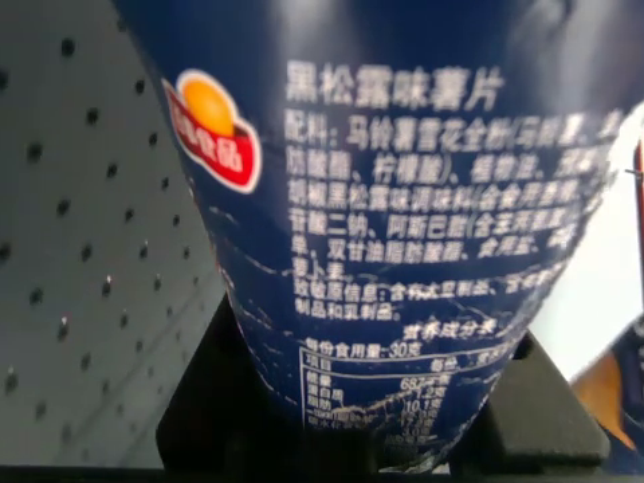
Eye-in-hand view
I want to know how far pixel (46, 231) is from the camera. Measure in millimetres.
153 millimetres
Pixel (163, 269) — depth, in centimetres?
22.2 centimetres
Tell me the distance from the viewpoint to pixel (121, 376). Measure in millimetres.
218 millimetres
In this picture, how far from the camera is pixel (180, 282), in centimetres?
24.0 centimetres
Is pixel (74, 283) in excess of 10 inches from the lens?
no
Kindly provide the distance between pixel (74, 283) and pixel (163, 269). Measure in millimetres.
54 millimetres
